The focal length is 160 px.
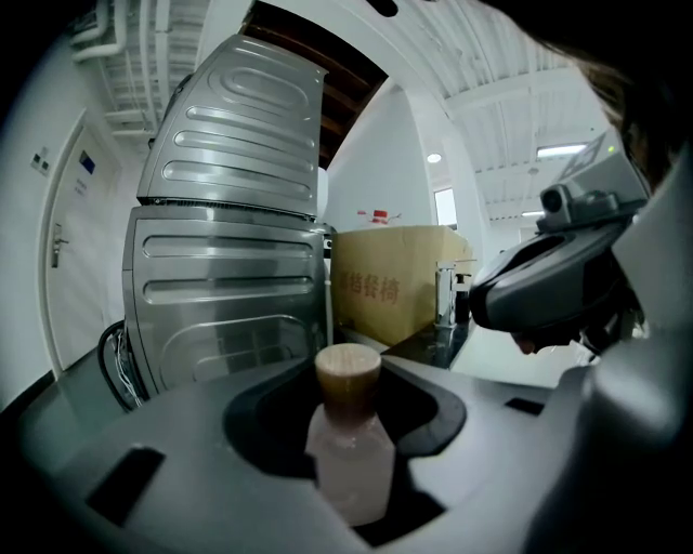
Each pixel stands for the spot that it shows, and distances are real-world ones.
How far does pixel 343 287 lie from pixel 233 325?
1.587 feet

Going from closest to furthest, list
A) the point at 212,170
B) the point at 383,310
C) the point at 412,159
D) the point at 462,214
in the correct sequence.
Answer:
the point at 212,170 < the point at 383,310 < the point at 412,159 < the point at 462,214

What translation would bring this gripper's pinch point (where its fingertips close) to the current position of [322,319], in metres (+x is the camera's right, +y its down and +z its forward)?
(-0.082, 0.069, 0.362)

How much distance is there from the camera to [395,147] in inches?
42.10

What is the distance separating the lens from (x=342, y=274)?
742 mm

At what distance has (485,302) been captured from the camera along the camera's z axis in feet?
0.211

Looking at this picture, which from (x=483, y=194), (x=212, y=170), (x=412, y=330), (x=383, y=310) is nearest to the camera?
(x=212, y=170)

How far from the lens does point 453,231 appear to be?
468 millimetres

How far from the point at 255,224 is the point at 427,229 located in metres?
0.475

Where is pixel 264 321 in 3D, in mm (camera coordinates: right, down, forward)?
(-199, 105, 365)

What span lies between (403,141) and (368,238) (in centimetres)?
105.0

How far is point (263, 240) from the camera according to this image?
0.364 m

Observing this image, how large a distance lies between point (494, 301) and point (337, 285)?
0.723 meters

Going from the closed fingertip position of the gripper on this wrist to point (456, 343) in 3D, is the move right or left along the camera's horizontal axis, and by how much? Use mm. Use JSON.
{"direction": "right", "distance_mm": 213}

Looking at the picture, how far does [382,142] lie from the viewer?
1.147 meters

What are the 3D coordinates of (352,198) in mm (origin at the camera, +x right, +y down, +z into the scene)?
(51, -765, 1467)

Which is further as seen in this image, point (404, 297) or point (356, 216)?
point (356, 216)

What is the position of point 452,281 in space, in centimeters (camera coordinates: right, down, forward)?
(25.9, 0.8, 36.3)

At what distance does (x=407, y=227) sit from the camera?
502 millimetres

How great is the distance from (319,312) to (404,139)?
1.396m

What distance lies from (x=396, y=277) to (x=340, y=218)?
50.00 inches

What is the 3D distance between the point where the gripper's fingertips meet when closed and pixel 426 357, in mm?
198

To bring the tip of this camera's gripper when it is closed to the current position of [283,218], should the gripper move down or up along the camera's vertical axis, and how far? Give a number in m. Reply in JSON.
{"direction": "up", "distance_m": 0.210}

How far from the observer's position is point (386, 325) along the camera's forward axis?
0.568 metres

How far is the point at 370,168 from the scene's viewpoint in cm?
127.2

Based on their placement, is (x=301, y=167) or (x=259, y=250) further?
(x=301, y=167)

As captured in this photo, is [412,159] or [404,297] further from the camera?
[412,159]
